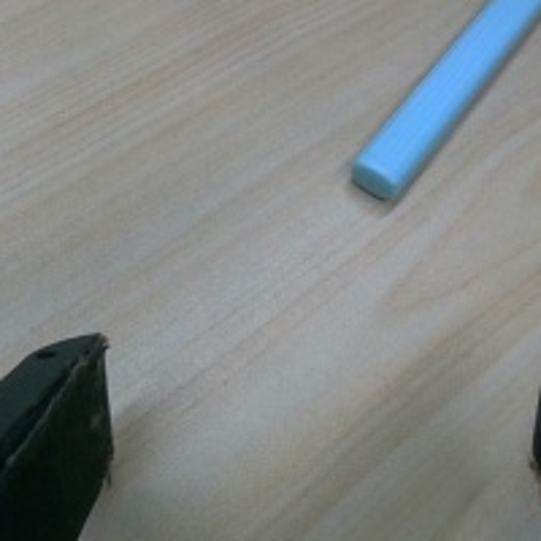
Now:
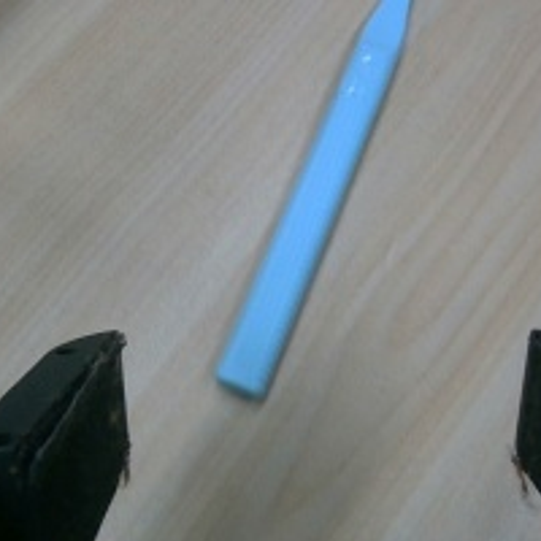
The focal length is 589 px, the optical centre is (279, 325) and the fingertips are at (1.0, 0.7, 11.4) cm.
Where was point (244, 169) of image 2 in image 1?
[409, 24]
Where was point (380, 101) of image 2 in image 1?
out of view
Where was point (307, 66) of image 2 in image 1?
out of view
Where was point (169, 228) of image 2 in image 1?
[328, 50]
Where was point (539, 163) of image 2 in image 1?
out of view
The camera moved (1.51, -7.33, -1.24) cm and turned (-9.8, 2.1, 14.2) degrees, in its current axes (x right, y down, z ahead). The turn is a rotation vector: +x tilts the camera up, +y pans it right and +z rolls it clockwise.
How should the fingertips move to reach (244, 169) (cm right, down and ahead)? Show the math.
Same point in image 1: (409, 24)
Lens distortion: small
Corrected for the turn = (409, 24) rotated by (9.8, -2.1, -14.2) degrees = (301, -137)
Shift in y = -137 - 169 = -306 px
Pixels from centre = -137 - 325 = -462 px
Depth = (focal length × move down - pixels from centre × move ahead) / shift = (589 × (-7.33) - (-462) × (-1.24)) / (-306) = (-4317.37 - 572.88) / (-306) = -4890.25 / (-306) = 16.0 cm
Right of the camera = (x - centre x) × depth / focal length = (244 - 279) × 16.0 / 589 = -1.0 cm
Down from the camera = (y - centre y) × depth / focal length = (169 - 325) × 16.0 / 589 = -4.2 cm
Offset = (right, down, depth) - fingertips = (-1.0, -4.2, 16.0) - (1.0, 0.7, 11.4) = (-2.0, -4.9, 4.6) cm
Between the fingers? no
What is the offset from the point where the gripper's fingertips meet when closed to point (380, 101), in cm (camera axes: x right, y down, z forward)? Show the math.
Same point in image 1: out of view, so can't triangulate
Depth ≈ 16.2 cm
Right of the camera = (x - centre x) × depth / focal length = (380 - 279) × 16.2 / 589 = 2.8 cm
Down from the camera = (y - centre y) × depth / focal length = (101 - 325) × 16.2 / 589 = -6.2 cm
Offset = (right, down, depth) - fingertips = (2.8, -6.2, 16.2) - (1.0, 0.7, 11.4) = (1.8, -6.9, 4.8) cm
Between the fingers? no
